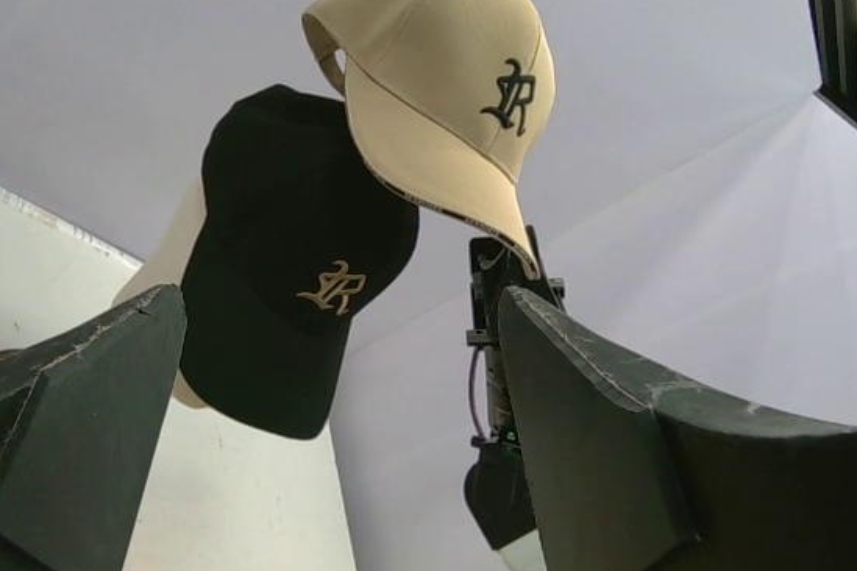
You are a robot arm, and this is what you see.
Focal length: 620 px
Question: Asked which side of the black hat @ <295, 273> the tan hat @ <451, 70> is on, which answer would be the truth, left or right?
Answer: right

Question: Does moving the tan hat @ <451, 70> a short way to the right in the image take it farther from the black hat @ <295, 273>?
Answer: yes

